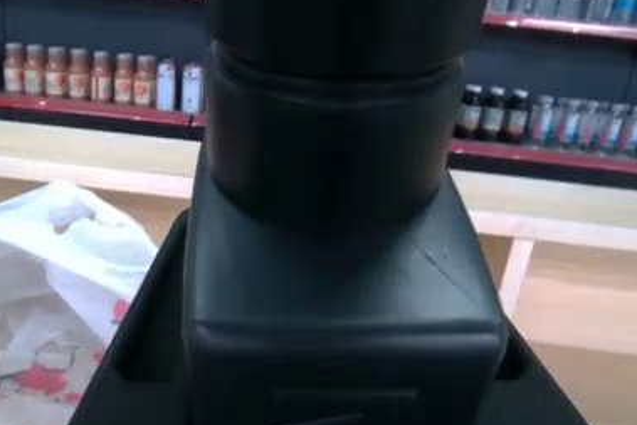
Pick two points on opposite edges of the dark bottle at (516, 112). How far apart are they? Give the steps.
True size ≈ 17.9 cm
Edge pixels: (511, 143), (521, 89)
Apparent size = √((521 − 511)² + (143 − 89)²) = 55 px
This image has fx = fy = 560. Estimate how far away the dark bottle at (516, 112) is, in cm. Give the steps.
Depth = focal length × true size / apparent size = 560 × 17.9 / 55 = 182.3 cm
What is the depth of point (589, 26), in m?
1.83
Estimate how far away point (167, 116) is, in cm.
195.0
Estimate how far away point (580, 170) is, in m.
1.87
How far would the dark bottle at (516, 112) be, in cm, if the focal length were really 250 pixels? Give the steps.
Depth = focal length × true size / apparent size = 250 × 17.9 / 55 = 81.4 cm
